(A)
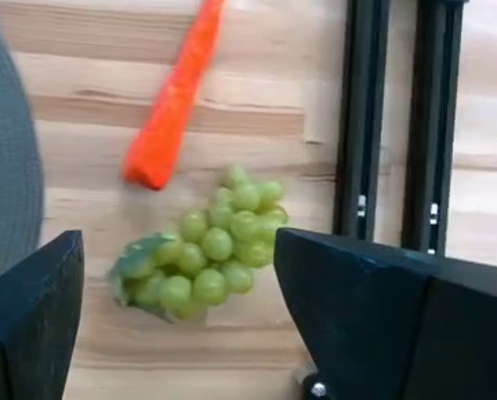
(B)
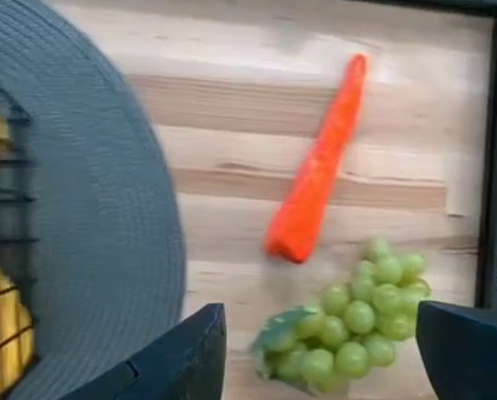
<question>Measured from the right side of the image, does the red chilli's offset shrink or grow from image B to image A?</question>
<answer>grow</answer>
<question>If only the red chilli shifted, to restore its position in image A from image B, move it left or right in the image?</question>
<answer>left</answer>
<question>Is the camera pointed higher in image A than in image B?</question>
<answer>no</answer>
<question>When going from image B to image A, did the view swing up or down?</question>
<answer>down</answer>
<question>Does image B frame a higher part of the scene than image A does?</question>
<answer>yes</answer>
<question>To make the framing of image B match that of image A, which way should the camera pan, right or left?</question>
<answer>right</answer>
